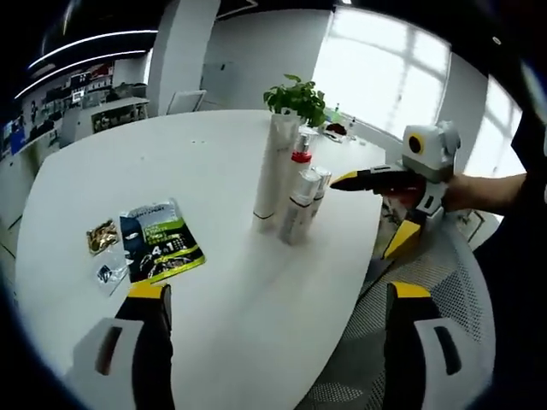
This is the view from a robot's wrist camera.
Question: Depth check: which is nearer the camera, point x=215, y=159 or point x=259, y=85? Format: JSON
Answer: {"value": "point x=215, y=159"}

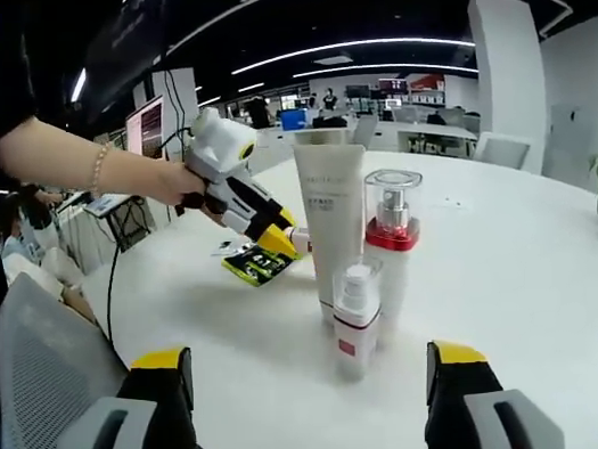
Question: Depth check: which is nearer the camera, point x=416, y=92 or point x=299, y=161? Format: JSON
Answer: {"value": "point x=299, y=161"}

